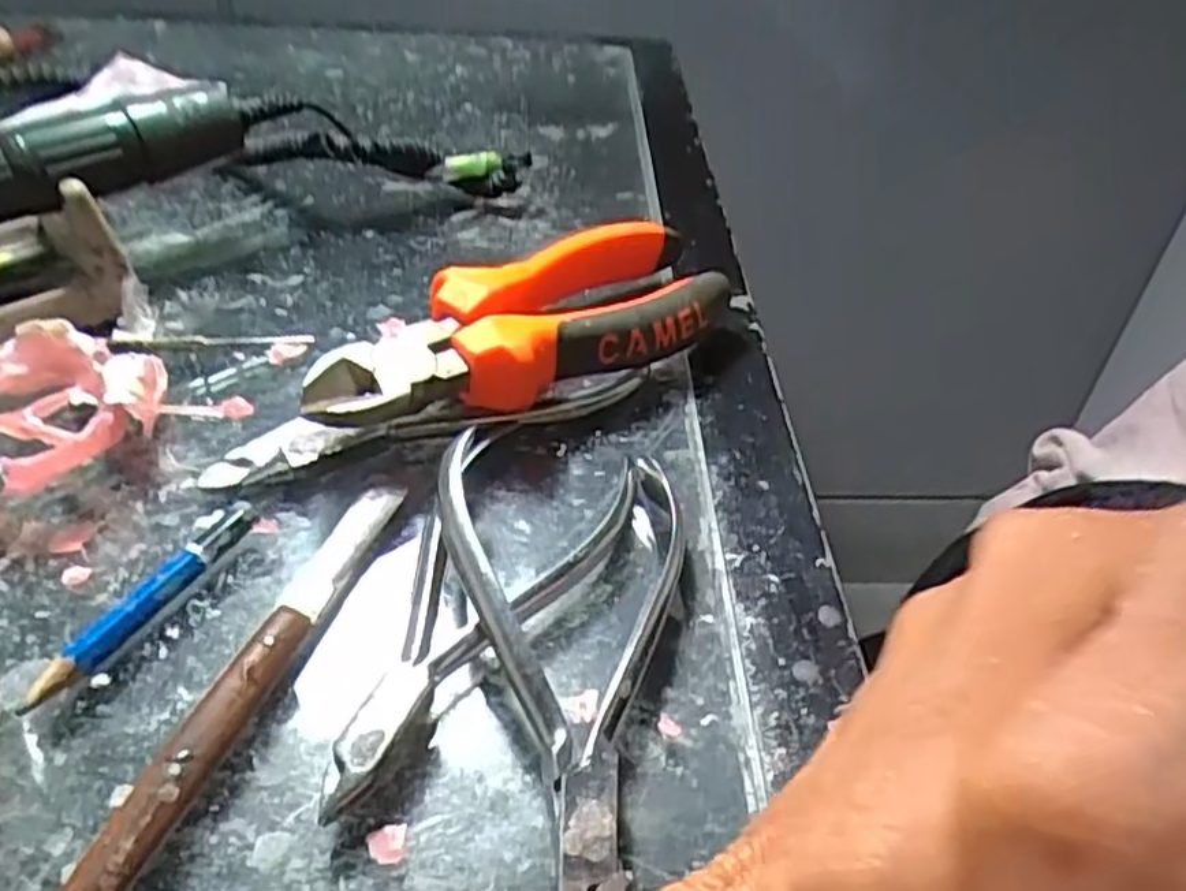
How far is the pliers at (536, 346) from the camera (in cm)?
28.3
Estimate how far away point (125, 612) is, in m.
0.21
